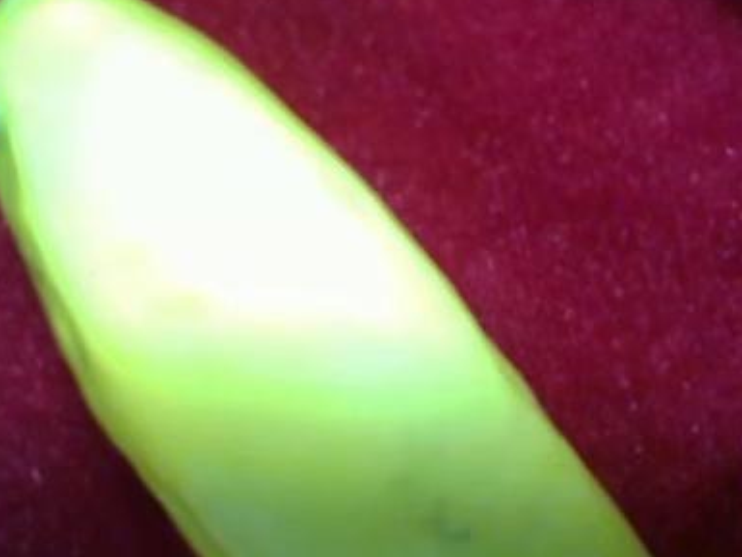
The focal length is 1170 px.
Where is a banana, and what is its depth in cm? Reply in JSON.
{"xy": [284, 365], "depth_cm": 9.3}
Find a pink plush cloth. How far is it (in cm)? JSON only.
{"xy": [662, 114], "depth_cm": 13.3}
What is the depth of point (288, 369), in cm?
9.3
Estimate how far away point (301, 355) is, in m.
0.093
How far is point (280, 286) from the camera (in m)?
0.092
